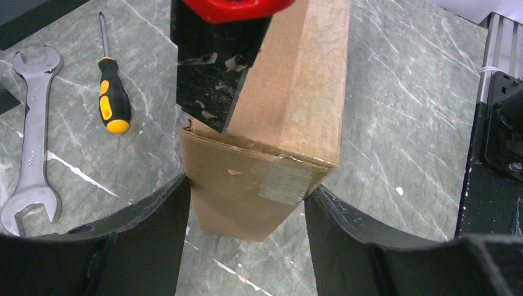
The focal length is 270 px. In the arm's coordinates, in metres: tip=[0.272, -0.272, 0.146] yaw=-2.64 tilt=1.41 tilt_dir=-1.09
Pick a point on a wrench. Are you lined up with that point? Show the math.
Wrench: pixel (33, 194)
Spot straight below the gripper: (249, 180)
Error right in the picture ≈ -0.188 m
Error up in the picture ≈ 0.023 m (measured parallel to the ground, though from here the point appears below the landing spot)
Picture right, in the arm's axes = (cos(yaw), sin(yaw)) = (cos(-2.64), sin(-2.64)) = (-0.877, -0.481)
Picture up, in the arm's axes = (-sin(yaw), cos(yaw)) = (0.481, -0.877)
Move = error right × picture right + error up × picture up = -0.188 × (-0.877, -0.481) + 0.023 × (0.481, -0.877) = (0.176, 0.070) m
Goal = tip + move = (0.272, -0.272) + (0.176, 0.070) = (0.448, -0.202) m
Length of the move = √(0.176² + 0.070²) = 0.189 m
Lined up (within 0.02 m)? 0.189 ≥ 0.02, so no
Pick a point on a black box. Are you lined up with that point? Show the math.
Black box: pixel (26, 15)
Spot straight below the gripper: (249, 180)
Error right in the picture ≈ -0.269 m
Error up in the picture ≈ 0.236 m
Picture right, in the arm's axes = (cos(yaw), sin(yaw)) = (cos(-2.64), sin(-2.64)) = (-0.877, -0.481)
Picture up, in the arm's axes = (-sin(yaw), cos(yaw)) = (0.481, -0.877)
Move = error right × picture right + error up × picture up = -0.269 × (-0.877, -0.481) + 0.236 × (0.481, -0.877) = (0.349, -0.078) m
Goal = tip + move = (0.272, -0.272) + (0.349, -0.078) = (0.621, -0.350) m
Length of the move = √(0.349² + (-0.078)²) = 0.358 m
Lined up (within 0.02 m)? 0.358 ≥ 0.02, so no
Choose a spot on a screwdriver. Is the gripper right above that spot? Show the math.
Screwdriver: pixel (113, 104)
Spot straight below the gripper: (249, 180)
Error right in the picture ≈ -0.136 m
Error up in the picture ≈ 0.117 m
Picture right, in the arm's axes = (cos(yaw), sin(yaw)) = (cos(-2.64), sin(-2.64)) = (-0.877, -0.481)
Picture up, in the arm's axes = (-sin(yaw), cos(yaw)) = (0.481, -0.877)
Move = error right × picture right + error up × picture up = -0.136 × (-0.877, -0.481) + 0.117 × (0.481, -0.877) = (0.176, -0.037) m
Goal = tip + move = (0.272, -0.272) + (0.176, -0.037) = (0.448, -0.309) m
Length of the move = √(0.176² + (-0.037)²) = 0.180 m
Lined up (within 0.02 m)? 0.180 ≥ 0.02, so no
